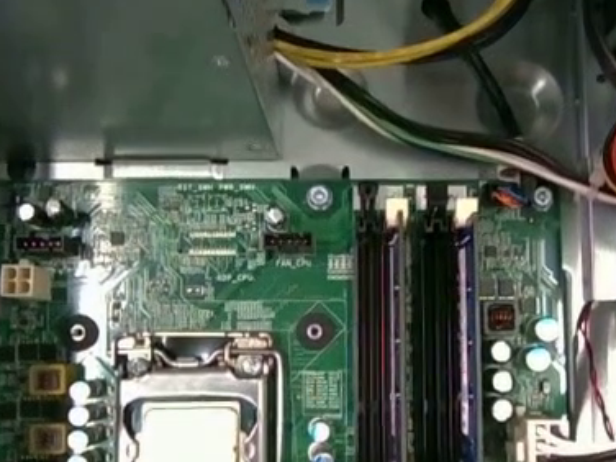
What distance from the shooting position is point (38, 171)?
0.757ft

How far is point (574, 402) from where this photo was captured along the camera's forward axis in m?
0.204

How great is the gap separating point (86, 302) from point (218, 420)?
58 millimetres

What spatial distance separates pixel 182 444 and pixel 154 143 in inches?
3.72

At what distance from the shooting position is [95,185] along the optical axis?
21.9 centimetres

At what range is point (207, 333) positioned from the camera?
8.05 inches

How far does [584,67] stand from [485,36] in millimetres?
65

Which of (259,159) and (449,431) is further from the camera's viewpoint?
(259,159)

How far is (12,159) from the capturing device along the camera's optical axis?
23.0 centimetres

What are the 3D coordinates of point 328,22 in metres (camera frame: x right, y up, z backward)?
(0.008, 0.073, -0.237)

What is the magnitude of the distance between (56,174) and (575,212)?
176 mm

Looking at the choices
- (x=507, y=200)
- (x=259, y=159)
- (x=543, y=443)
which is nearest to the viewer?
(x=543, y=443)

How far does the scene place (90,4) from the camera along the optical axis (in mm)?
130

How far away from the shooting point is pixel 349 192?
0.214m

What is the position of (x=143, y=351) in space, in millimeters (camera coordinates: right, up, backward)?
(-51, -38, -204)

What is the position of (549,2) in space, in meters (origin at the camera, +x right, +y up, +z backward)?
(0.086, 0.081, -0.233)

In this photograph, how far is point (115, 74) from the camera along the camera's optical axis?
0.162 metres

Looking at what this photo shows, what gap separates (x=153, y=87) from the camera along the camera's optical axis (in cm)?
16.9

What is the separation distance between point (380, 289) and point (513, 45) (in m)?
0.101

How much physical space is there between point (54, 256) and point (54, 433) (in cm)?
5.5

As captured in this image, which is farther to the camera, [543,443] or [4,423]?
[4,423]

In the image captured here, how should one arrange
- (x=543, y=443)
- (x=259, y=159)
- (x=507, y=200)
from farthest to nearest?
(x=259, y=159)
(x=507, y=200)
(x=543, y=443)

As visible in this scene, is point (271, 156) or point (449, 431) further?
point (271, 156)
